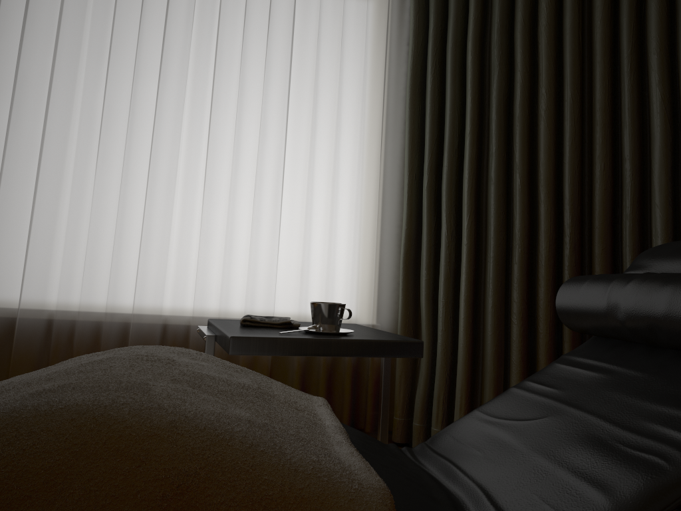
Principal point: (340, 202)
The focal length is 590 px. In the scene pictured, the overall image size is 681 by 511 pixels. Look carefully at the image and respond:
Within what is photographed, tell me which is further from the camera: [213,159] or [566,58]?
[213,159]

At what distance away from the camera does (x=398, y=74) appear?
8.84 ft

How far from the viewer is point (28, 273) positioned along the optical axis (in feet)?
7.58

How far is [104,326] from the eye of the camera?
2333 millimetres

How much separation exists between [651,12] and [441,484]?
5.99 feet

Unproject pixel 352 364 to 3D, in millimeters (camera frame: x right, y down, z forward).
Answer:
(52, 685, 2481)

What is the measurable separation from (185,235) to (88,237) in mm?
380

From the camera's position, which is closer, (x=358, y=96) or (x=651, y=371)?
(x=651, y=371)

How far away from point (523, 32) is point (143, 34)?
1.58 m

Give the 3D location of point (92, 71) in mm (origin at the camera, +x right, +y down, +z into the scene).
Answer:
(-1042, -549, 2463)

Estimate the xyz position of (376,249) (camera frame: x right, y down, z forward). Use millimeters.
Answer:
(155, 203, 2563)

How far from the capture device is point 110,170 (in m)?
2.44

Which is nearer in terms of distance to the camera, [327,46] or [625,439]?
[625,439]

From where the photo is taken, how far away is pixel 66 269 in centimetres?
235

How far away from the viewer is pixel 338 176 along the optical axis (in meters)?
2.58

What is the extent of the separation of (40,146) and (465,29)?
185 centimetres

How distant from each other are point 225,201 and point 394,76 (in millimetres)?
953

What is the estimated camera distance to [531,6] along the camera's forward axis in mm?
2343

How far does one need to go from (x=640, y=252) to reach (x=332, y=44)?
5.06ft

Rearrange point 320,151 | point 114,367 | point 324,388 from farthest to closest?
point 320,151 > point 324,388 > point 114,367

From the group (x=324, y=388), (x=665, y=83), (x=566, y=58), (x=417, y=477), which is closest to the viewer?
(x=417, y=477)

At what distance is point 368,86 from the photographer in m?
2.67

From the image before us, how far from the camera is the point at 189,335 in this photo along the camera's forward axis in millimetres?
2424
